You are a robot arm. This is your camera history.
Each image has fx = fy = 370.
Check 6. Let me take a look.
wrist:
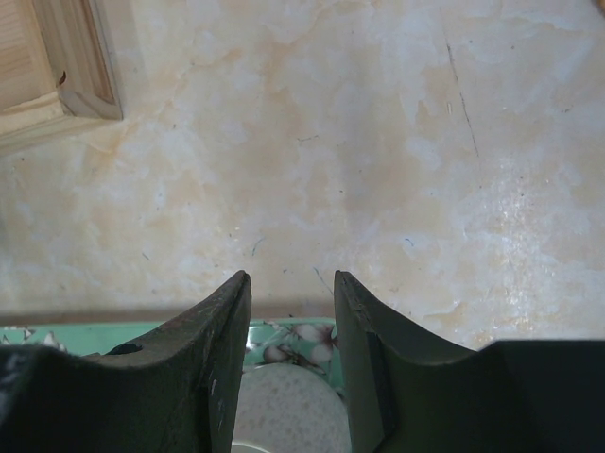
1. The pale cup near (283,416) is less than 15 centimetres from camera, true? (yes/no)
No.
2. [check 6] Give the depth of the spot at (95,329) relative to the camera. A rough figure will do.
33 centimetres.
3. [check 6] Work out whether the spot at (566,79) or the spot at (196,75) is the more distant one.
The spot at (196,75).
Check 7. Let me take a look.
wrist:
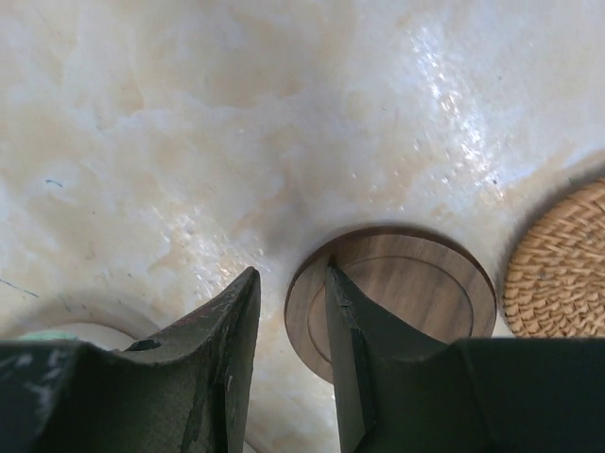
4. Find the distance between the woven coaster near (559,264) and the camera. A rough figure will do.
14 centimetres.
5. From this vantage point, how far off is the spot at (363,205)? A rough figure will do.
14 centimetres.
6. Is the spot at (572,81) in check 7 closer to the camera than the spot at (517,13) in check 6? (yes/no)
Yes.
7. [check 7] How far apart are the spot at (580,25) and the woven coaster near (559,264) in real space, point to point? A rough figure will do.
8 centimetres.
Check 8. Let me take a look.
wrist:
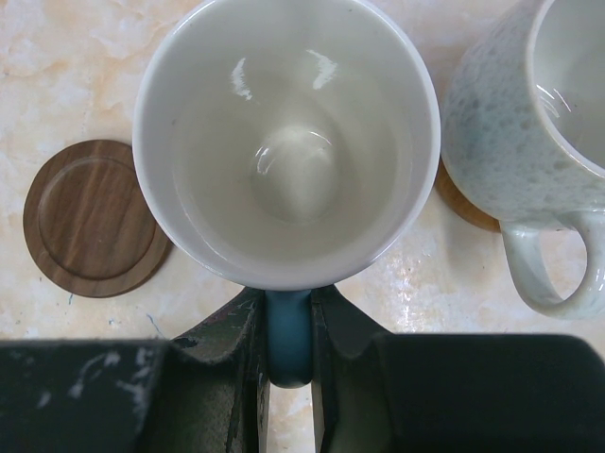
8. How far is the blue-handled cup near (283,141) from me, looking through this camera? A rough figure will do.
15 centimetres.
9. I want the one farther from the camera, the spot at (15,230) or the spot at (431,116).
The spot at (15,230).
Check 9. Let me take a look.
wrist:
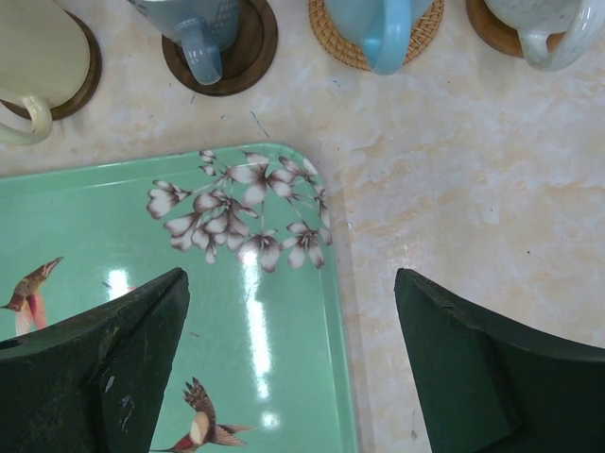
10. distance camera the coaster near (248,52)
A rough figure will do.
28 centimetres.
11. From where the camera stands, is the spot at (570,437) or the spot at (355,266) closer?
The spot at (570,437).
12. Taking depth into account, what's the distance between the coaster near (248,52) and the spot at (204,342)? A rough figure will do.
22 centimetres.
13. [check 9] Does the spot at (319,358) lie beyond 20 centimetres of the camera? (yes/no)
Yes.
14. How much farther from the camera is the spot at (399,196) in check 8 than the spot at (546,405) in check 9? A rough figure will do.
5 centimetres.
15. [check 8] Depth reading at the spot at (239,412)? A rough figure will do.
7 centimetres.
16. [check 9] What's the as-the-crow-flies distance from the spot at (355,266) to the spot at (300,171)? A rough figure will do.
8 centimetres.
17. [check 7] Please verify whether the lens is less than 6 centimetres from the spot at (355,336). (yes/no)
No.
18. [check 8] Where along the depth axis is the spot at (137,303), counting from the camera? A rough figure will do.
21 centimetres.
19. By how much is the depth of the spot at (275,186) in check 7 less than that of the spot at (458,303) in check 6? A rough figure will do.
10 centimetres.
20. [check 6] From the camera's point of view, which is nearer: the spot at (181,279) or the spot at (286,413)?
The spot at (286,413).
